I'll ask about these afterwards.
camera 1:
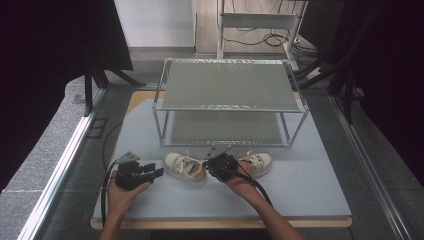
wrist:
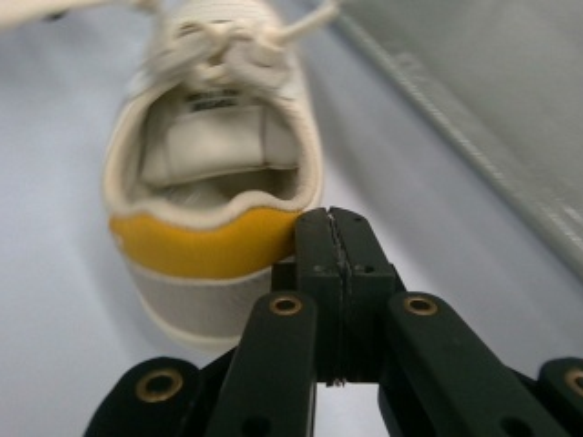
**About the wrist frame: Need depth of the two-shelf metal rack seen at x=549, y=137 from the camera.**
Estimated at 203 millimetres.

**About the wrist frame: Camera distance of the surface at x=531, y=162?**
Close to 195 millimetres.

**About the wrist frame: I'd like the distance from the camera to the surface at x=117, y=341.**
142 millimetres.

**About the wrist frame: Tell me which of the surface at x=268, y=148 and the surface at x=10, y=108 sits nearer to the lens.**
The surface at x=268, y=148 is nearer the lens.

